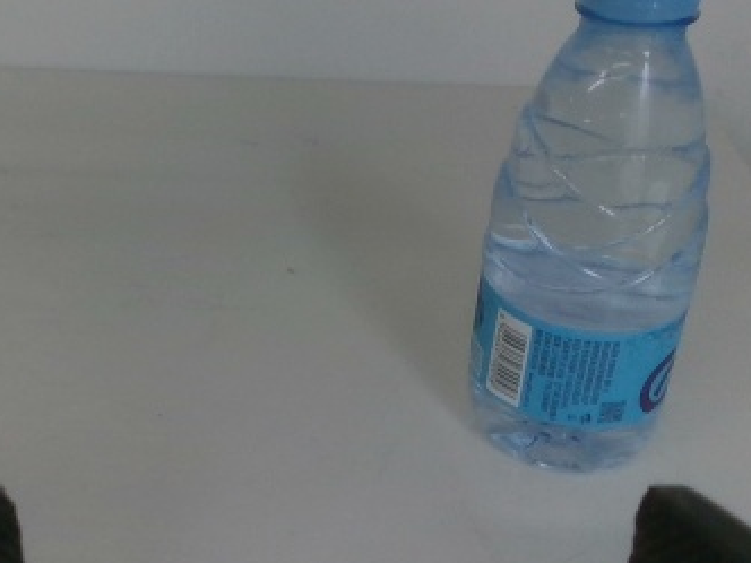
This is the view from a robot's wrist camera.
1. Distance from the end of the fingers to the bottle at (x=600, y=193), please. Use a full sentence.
The distance from the fingertips to the bottle at (x=600, y=193) is 20.1 cm.
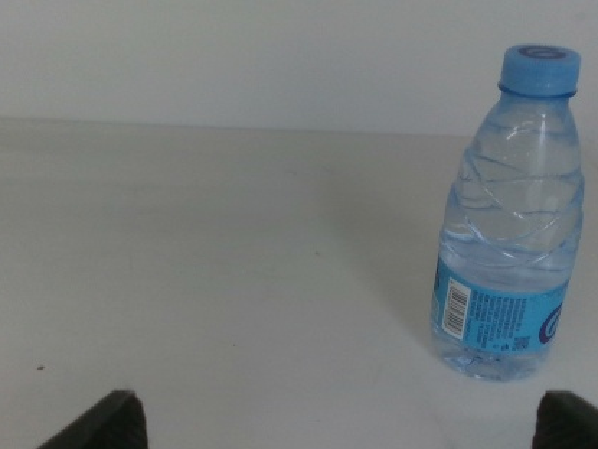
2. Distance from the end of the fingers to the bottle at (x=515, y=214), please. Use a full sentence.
The distance from the fingertips to the bottle at (x=515, y=214) is 20.2 cm.
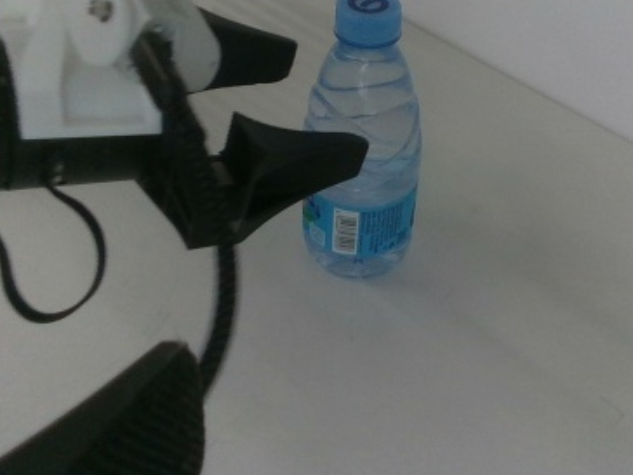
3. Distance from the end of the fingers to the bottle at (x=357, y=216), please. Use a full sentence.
The distance from the fingertips to the bottle at (x=357, y=216) is 30.3 cm.
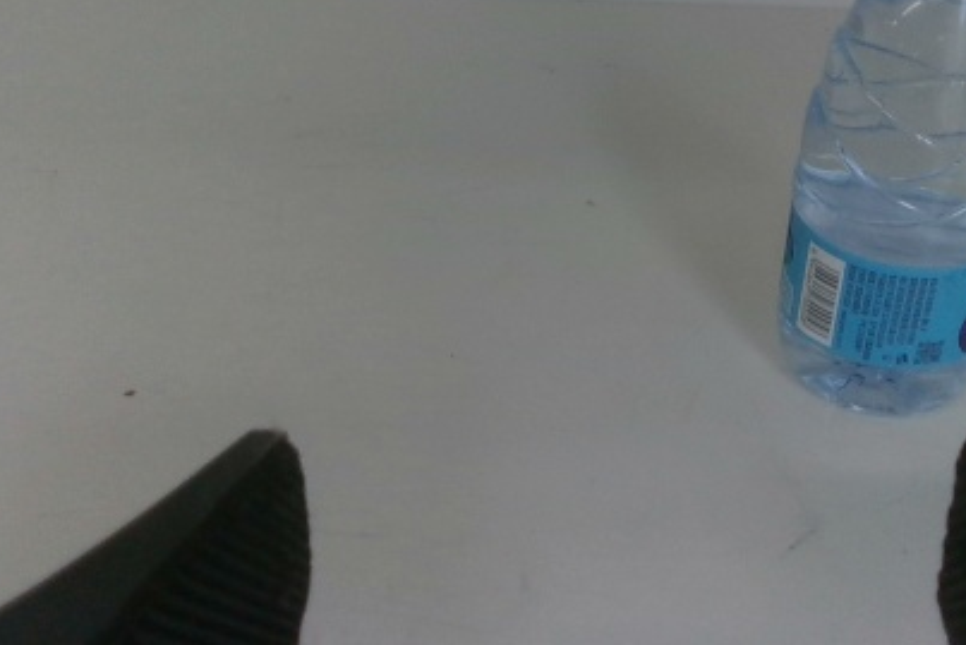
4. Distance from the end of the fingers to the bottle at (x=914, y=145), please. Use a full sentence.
The distance from the fingertips to the bottle at (x=914, y=145) is 20.2 cm.
